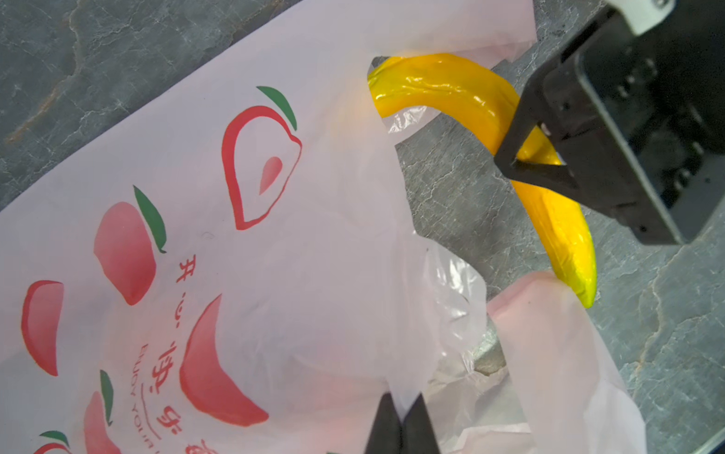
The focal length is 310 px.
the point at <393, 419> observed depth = 3in
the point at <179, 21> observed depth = 11in
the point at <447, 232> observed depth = 10in
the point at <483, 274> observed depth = 10in
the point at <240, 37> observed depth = 11in
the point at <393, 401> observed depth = 3in
